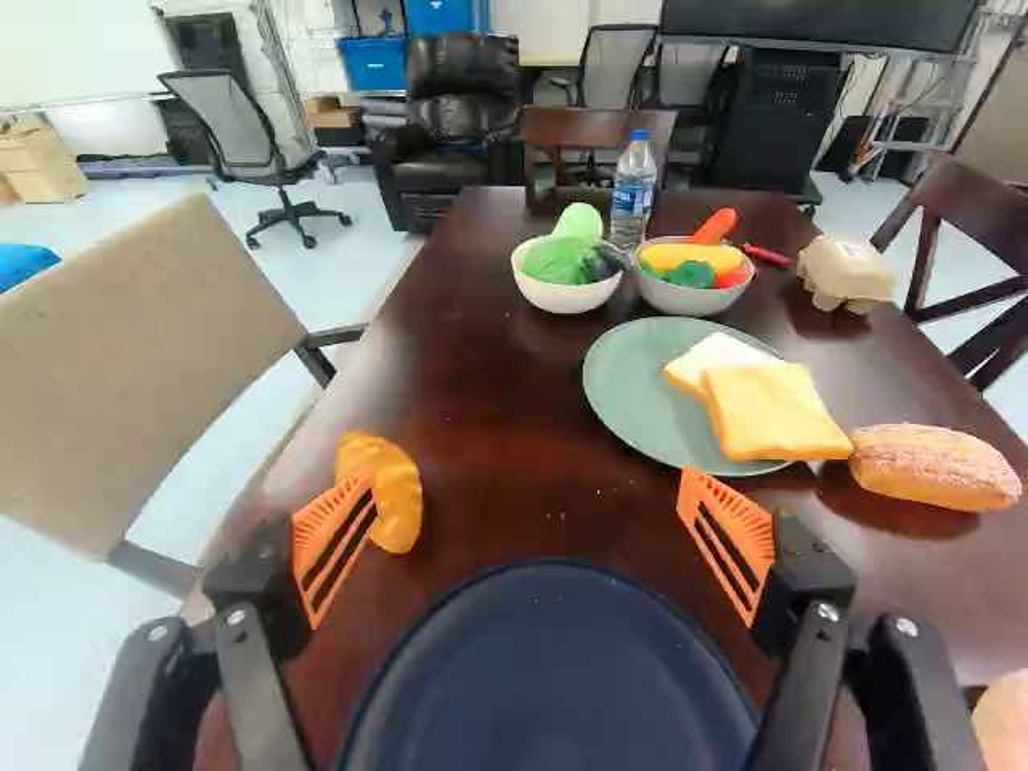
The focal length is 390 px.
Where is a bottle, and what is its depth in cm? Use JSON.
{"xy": [633, 191], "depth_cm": 58.1}
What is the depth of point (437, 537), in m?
0.33
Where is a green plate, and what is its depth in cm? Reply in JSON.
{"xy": [636, 386], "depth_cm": 45.0}
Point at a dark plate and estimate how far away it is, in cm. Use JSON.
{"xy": [545, 689], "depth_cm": 24.9}
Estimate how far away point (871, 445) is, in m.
0.34
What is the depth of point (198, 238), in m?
0.53
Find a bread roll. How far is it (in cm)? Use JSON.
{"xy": [930, 466], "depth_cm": 31.8}
